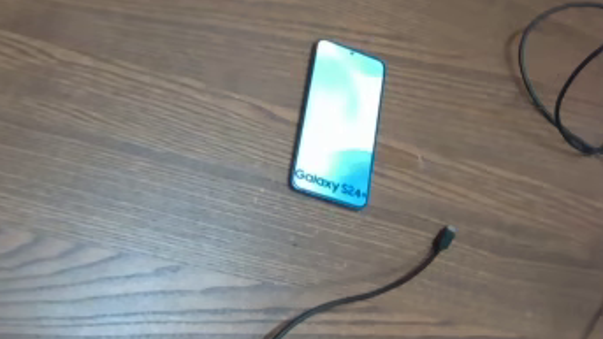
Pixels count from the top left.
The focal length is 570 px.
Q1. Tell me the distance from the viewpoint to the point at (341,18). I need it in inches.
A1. 23.4

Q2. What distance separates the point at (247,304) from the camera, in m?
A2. 0.459

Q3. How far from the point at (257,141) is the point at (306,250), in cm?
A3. 10.5

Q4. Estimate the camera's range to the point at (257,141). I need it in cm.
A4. 51.0

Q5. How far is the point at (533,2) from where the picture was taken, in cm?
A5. 72.2

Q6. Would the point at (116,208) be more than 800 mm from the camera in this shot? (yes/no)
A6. no

